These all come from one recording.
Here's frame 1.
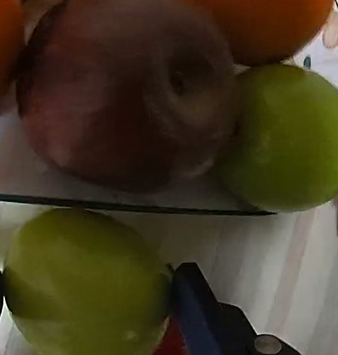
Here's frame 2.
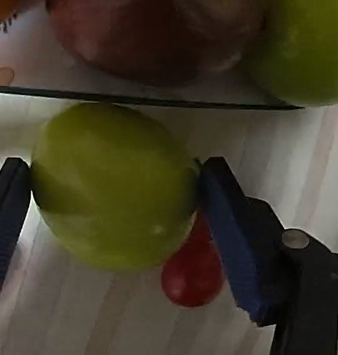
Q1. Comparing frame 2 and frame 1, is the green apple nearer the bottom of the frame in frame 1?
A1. yes

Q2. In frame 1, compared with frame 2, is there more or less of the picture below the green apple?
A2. less

